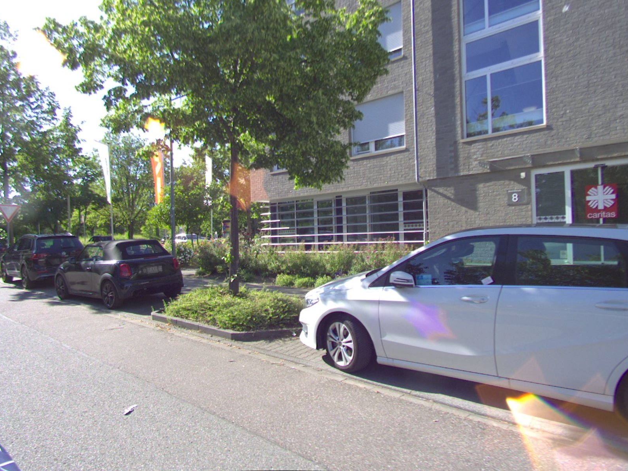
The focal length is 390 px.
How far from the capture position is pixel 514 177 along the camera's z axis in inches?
424

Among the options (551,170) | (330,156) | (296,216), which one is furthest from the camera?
(296,216)

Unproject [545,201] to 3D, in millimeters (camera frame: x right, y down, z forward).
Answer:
(5944, -846, 10580)

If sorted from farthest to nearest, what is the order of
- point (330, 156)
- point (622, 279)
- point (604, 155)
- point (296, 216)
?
point (296, 216) > point (604, 155) > point (330, 156) > point (622, 279)

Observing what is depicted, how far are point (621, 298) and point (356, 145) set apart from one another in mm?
3718

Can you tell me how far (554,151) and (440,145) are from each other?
2.85 meters

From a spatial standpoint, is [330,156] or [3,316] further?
[3,316]

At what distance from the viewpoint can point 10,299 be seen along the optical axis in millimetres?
9449

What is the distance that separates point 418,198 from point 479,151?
256 cm

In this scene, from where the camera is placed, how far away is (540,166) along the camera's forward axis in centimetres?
1048

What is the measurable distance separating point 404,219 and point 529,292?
33.0ft

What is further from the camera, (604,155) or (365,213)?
(365,213)

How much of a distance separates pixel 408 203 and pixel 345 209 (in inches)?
90.7

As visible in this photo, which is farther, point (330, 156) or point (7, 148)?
point (7, 148)

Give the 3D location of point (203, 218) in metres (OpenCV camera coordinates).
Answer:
(-5.81, -0.88, 20.07)

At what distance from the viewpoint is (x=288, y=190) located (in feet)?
51.1

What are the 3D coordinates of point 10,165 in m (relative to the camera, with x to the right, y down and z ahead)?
(-13.90, -3.11, 16.93)

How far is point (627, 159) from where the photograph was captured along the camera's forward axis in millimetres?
9509

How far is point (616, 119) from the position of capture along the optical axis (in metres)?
9.47

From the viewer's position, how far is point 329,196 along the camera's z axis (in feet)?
49.4

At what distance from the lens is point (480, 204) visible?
1131cm

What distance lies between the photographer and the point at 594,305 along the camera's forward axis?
306cm

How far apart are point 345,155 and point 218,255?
8077mm
